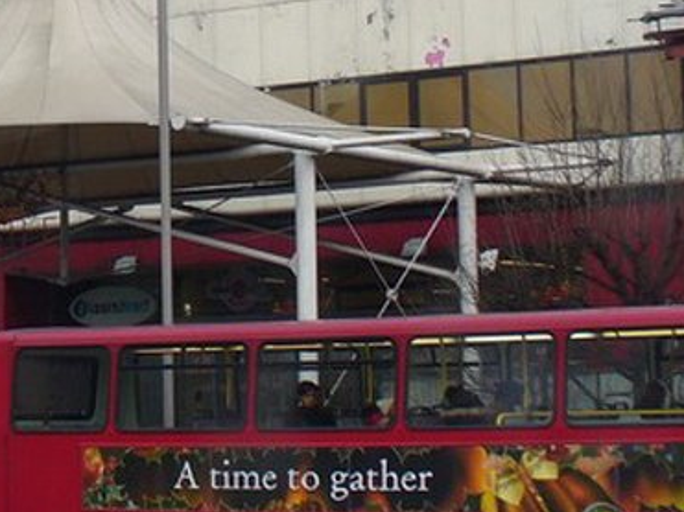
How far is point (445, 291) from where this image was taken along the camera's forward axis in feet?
119

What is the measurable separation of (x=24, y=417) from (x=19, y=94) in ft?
37.5

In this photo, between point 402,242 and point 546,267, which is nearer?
point 546,267

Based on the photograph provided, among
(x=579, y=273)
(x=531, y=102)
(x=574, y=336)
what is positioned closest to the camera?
(x=574, y=336)

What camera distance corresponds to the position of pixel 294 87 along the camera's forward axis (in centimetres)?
3840

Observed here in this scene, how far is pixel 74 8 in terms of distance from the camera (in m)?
32.5

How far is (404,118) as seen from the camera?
37.4 metres

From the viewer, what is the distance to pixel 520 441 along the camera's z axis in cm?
1719

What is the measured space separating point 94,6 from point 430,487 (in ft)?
56.6

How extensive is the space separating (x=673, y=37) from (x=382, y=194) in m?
7.06

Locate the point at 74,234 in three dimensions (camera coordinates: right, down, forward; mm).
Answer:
(-5582, -446, 40966)

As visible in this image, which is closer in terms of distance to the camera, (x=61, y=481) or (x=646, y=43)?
(x=61, y=481)

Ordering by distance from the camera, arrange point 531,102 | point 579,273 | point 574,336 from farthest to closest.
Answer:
point 531,102, point 579,273, point 574,336

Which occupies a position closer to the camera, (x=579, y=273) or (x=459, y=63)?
(x=579, y=273)

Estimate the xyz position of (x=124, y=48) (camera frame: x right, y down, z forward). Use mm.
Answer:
(-3562, -3420, 32225)

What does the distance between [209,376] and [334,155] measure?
13.8 m

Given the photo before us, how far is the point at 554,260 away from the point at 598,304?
5.01 feet

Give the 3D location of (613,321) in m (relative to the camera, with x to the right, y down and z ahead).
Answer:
(2.24, 0.55, 16.93)

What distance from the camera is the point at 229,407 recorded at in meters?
18.3

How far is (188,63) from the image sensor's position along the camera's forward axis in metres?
32.7

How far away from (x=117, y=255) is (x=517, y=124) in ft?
29.5

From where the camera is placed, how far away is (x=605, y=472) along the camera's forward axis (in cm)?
1688

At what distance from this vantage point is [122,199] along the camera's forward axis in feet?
125
